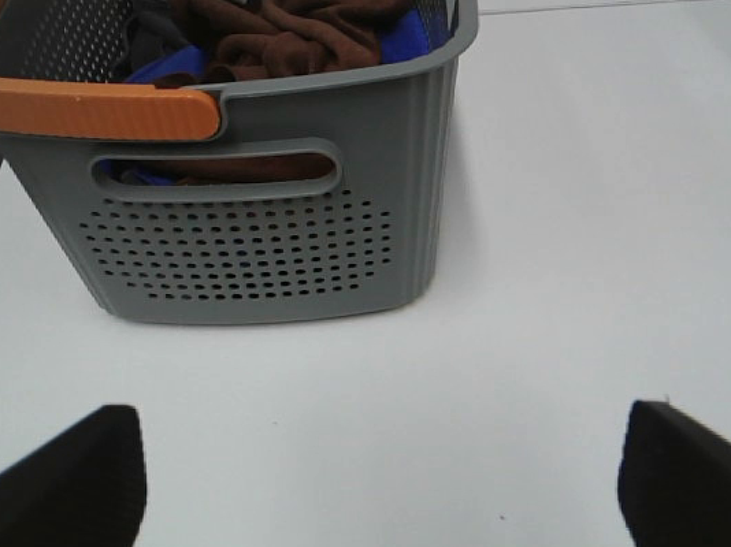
**Question:** What's the gripper-frame vertical offset between the gripper's line and the orange handle located at (93, 111)? (in centimetres) A rough figure will do. Format: JSON Use signs: + is up.
**Answer:** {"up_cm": 3}

**Question:** In this picture, the grey perforated basket located at (340, 242) is left of the gripper or right? Format: JSON
**Answer:** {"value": "left"}

**Question:** Relative to my gripper, is the orange handle located at (93, 111) on the left or the right? Format: JSON
**Answer:** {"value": "left"}

**Question:** How far ahead of the fingertips, along the gripper's axis, is the grey perforated basket located at (340, 242)? (in centimetres) A rough figure will do. Format: JSON
**Answer:** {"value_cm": 26}

**Question:** Question for the scene: gripper goes 15 centimetres ahead in its facing direction — is the orange handle located at (93, 111) still beyond it? Format: JSON
**Answer:** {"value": true}

